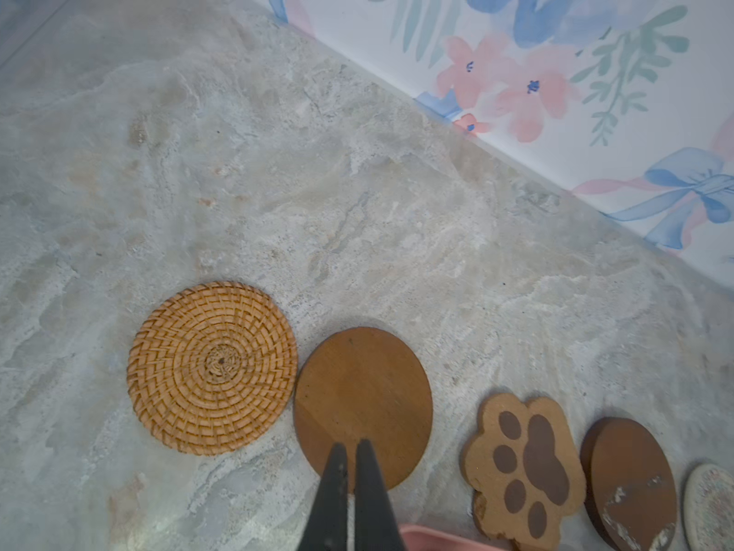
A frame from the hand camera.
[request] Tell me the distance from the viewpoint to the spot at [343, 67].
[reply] 31.4 centimeters
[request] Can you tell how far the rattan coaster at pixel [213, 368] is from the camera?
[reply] 20.0 centimeters
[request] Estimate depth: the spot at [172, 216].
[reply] 21.7 centimeters
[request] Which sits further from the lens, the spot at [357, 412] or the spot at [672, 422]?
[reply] the spot at [672, 422]
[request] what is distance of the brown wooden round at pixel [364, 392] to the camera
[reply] 22.7 centimeters
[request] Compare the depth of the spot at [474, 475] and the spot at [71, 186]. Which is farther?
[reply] the spot at [474, 475]
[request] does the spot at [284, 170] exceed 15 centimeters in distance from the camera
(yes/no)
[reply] yes
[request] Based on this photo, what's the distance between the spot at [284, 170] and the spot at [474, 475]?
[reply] 27.7 centimeters
